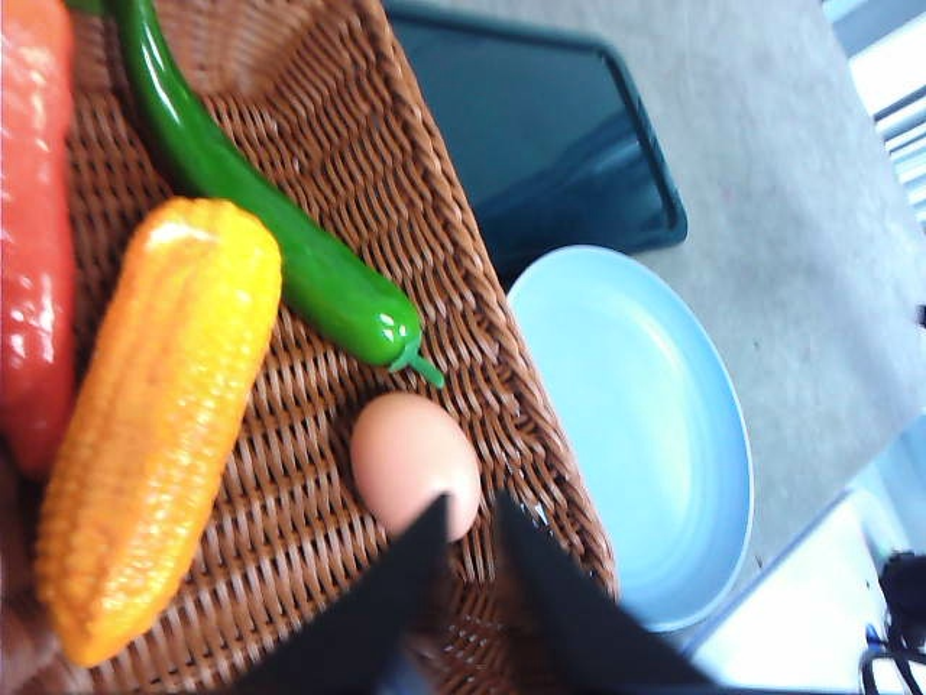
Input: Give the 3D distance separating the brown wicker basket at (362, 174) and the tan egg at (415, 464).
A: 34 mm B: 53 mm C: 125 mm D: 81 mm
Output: C
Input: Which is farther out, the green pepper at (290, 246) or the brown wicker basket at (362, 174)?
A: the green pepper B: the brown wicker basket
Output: B
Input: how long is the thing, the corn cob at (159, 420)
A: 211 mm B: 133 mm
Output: B
